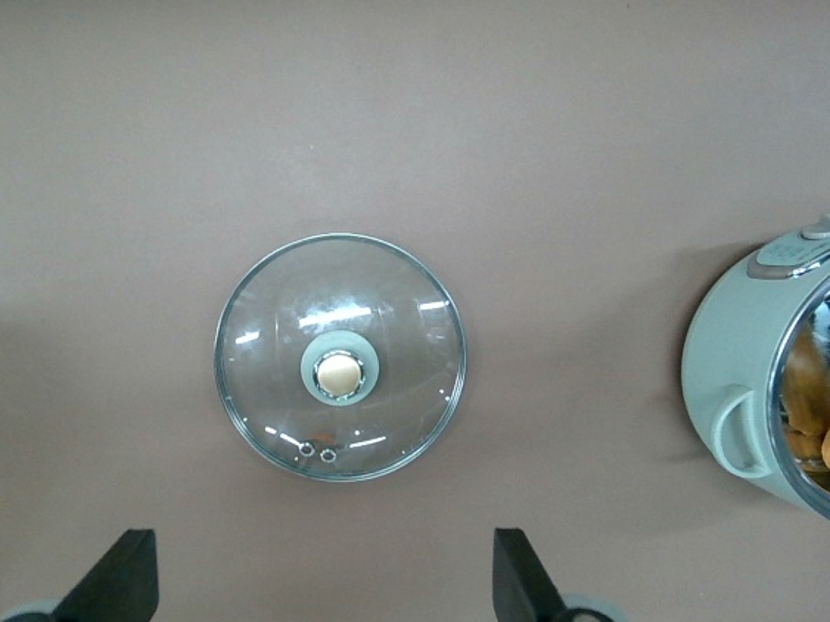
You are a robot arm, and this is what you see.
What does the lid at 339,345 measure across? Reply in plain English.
It's about 23.7 centimetres across.
